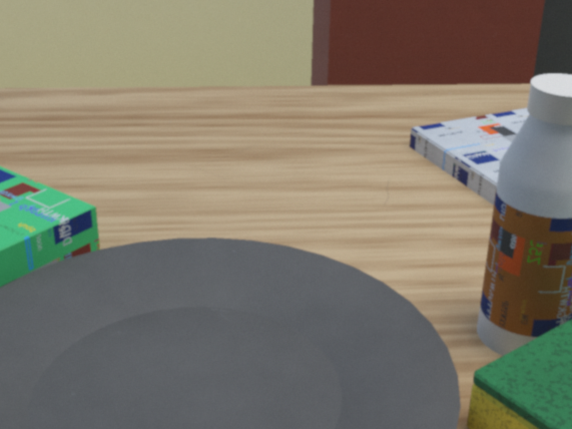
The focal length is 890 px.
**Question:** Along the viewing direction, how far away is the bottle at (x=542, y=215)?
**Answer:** 38.9 cm

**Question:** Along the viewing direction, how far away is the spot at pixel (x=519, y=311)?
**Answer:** 41.4 cm

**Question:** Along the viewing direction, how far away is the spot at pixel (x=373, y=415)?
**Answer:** 37.6 cm

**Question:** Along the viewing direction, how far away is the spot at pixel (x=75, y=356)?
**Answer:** 41.9 cm

